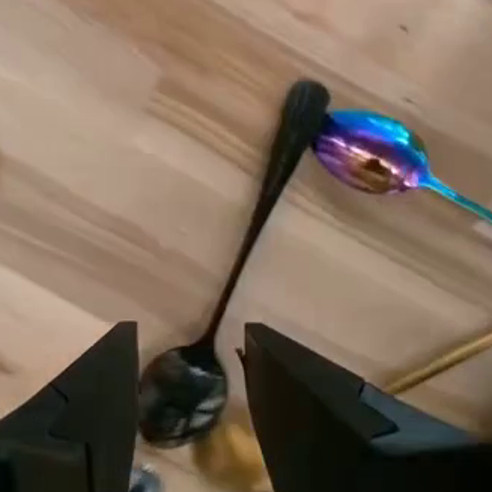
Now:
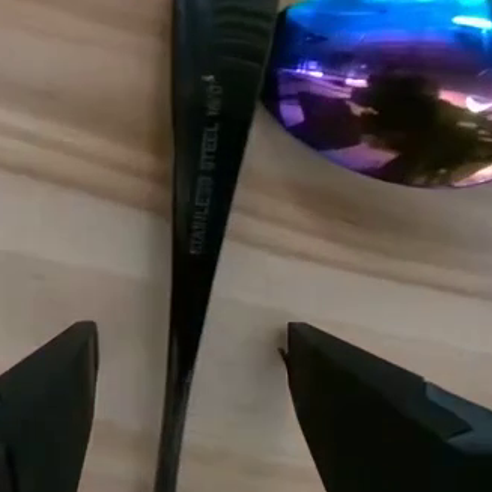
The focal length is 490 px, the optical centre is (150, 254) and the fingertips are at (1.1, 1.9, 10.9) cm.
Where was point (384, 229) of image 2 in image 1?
[346, 211]
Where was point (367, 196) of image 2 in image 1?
[343, 196]
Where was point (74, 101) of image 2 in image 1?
[238, 124]
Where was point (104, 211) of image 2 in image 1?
[235, 172]
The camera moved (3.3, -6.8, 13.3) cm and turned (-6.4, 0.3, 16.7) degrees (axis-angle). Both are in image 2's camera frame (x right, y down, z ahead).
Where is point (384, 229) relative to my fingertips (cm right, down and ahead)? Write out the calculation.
In image 1: (346, 211)
Lens distortion: small
Corrected for the turn = (346, 211) rotated by (6.4, -0.3, -16.7) degrees = (318, 100)
Parallax in y = 100 − 229 = -129 px
Pixels from centre = 100 − 254 = -154 px
Depth = (focal length × move down − pixels from centre × move ahead) / parallax = (490 × (-6.8) − (-154) × 13.3) / (-129) = (-3332 − (-2048.2)) / (-129) = -1283.8 / (-129) = 10.0 cm
Right of the camera = (x − centre x) × depth / focal length = (384 − 150) × 10.0 / 490 = 4.8 cm
Down from the camera = (y − centre y) × depth / focal length = (229 − 254) × 10.0 / 490 = -0.5 cm
Offset = (right, down, depth) − fingertips = (4.8, -0.5, 10.0) − (1.1, 1.9, 10.9) = (3.7, -2.4, -0.9) cm
Would closing now pinch that exact spot? no
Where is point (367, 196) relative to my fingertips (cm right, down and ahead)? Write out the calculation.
In image 1: (343, 196)
Lens distortion: small
Corrected for the turn = (343, 196) rotated by (6.4, -0.3, -16.7) degrees = (312, 86)
Parallax in y = 86 − 196 = -110 px
Pixels from centre = 86 − 254 = -168 px
Depth = (focal length × move down − pixels from centre × move ahead) / parallax = (490 × (-6.8) − (-168) × 13.3) / (-110) = (-3332 − (-2234.4)) / (-110) = -1097.6 / (-110) = 10.0 cm
Right of the camera = (x − centre x) × depth / focal length = (367 − 150) × 10.0 / 490 = 4.4 cm
Down from the camera = (y − centre y) × depth / focal length = (196 − 254) × 10.0 / 490 = -1.2 cm
Offset = (right, down, depth) − fingertips = (4.4, -1.2, 10.0) − (1.1, 1.9, 10.9) = (3.3, -3.1, -0.9) cm
Would closing now pinch that exact spot? no
